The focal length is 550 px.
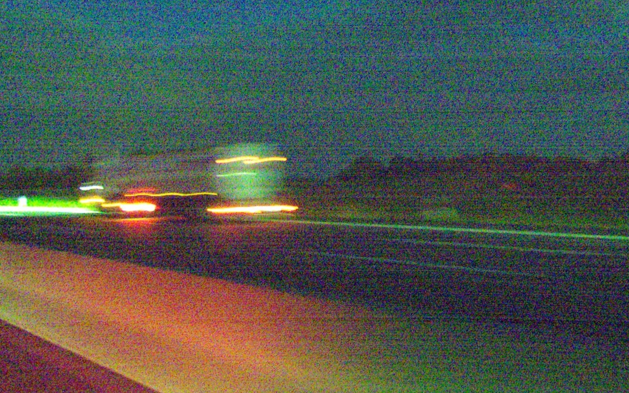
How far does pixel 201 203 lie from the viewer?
24786 millimetres

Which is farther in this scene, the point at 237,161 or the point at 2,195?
the point at 2,195

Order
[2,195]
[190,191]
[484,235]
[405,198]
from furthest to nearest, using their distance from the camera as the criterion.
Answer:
[2,195] → [405,198] → [190,191] → [484,235]

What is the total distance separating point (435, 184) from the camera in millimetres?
33332

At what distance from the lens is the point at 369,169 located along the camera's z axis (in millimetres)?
39979

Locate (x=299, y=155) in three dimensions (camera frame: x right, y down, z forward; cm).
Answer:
(-62, -169, 2311)

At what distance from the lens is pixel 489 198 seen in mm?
27322

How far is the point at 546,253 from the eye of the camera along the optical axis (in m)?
11.9

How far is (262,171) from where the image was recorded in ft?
72.9

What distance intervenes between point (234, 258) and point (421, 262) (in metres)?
4.22

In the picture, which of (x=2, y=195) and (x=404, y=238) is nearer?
(x=404, y=238)

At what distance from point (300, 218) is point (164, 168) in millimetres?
8046

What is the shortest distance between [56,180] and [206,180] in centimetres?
6247

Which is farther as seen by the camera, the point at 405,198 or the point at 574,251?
the point at 405,198

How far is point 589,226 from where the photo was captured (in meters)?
19.1

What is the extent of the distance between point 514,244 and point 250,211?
11.6m

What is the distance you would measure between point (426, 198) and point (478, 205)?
3.71 metres

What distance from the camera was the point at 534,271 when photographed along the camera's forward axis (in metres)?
9.47

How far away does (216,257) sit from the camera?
12980mm

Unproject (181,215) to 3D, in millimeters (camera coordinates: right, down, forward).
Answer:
(-6146, 844, 25961)

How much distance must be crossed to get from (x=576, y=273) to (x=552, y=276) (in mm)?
616

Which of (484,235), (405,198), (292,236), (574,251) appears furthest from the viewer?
(405,198)

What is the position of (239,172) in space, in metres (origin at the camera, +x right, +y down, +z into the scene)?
(-3.07, -0.98, 22.75)
